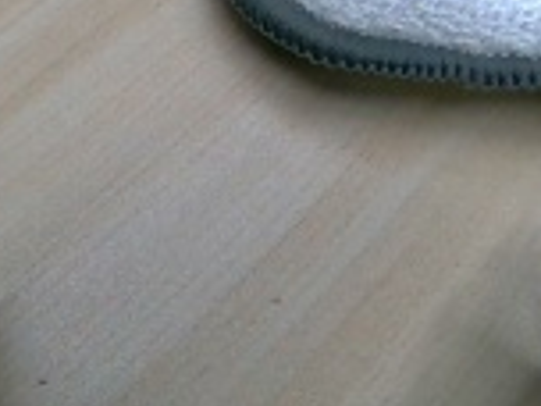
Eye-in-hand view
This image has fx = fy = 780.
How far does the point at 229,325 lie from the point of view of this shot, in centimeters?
10.9 cm.
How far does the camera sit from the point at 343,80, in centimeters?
13.1 cm.
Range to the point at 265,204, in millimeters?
119 mm.
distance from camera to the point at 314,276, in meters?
0.114 m.
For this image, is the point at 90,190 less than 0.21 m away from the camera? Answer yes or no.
Yes.
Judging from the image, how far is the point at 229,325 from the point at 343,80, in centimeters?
4.7 cm.
